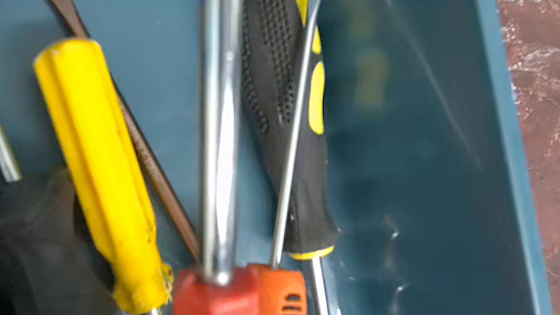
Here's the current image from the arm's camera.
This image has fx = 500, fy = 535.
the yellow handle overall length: 67 mm
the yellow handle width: 16 mm
